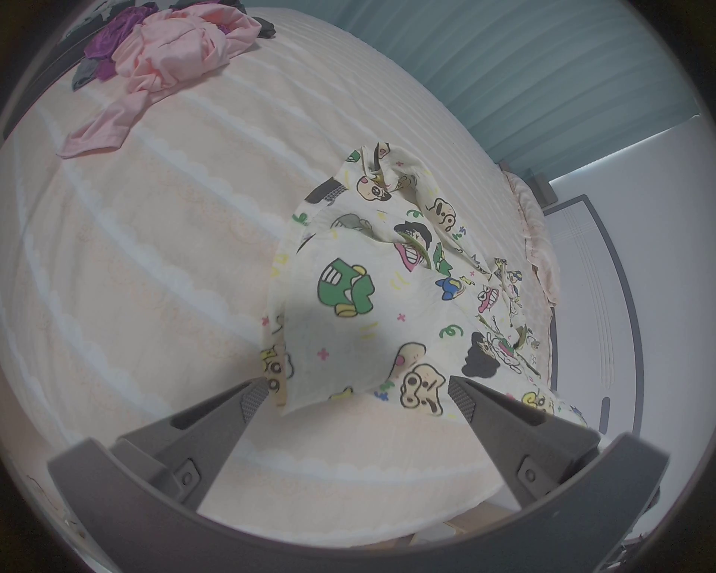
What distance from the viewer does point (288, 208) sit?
153 millimetres

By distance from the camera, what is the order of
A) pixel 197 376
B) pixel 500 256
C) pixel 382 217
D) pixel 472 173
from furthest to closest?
pixel 472 173
pixel 500 256
pixel 382 217
pixel 197 376

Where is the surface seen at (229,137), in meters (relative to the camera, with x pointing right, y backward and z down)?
(-0.124, -0.137, -0.145)

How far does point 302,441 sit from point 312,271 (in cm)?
12.6

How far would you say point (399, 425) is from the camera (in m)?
0.157

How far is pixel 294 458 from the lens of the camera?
0.107 meters

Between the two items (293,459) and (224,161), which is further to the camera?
(224,161)

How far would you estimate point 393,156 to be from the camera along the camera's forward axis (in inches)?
7.47

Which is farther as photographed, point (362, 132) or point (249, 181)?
point (362, 132)

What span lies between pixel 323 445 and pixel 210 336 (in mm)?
114

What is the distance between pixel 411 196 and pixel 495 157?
1518 mm

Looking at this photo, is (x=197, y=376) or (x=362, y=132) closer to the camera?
(x=197, y=376)

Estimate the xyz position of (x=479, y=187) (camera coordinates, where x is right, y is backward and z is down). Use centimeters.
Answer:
(35.7, -46.4, -28.8)

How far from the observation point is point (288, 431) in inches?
4.39

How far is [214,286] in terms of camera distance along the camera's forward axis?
11.1 cm

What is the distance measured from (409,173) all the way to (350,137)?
0.099 metres

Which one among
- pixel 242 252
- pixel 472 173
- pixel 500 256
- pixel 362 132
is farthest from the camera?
pixel 472 173

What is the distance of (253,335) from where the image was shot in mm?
117

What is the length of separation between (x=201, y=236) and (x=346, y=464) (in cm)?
20.9

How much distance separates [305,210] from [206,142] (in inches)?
4.82

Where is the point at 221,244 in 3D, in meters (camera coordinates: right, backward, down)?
(-0.096, -0.119, -0.030)

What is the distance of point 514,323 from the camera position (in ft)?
1.006

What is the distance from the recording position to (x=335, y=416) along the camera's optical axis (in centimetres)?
13.1
